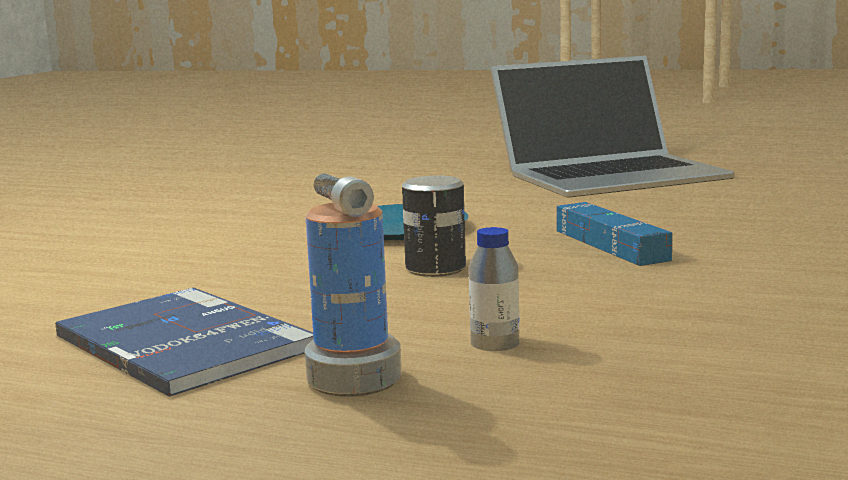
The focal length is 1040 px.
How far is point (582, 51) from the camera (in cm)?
372.3
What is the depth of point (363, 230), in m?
0.868
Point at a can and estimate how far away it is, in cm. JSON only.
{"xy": [434, 225], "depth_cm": 122.1}
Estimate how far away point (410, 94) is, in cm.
316.3
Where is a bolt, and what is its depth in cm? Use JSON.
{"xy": [345, 193], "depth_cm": 84.9}
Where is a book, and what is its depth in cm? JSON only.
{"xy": [184, 339], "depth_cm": 100.8}
